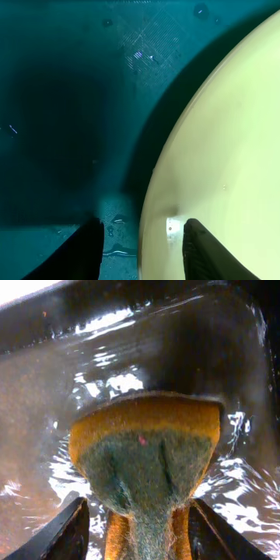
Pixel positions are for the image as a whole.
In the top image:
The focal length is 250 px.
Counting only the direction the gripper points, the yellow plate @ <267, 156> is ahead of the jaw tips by 2.2 cm.
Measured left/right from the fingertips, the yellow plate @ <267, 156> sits 5.3 cm right.
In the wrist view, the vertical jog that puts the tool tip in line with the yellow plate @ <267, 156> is 2.0 cm up.
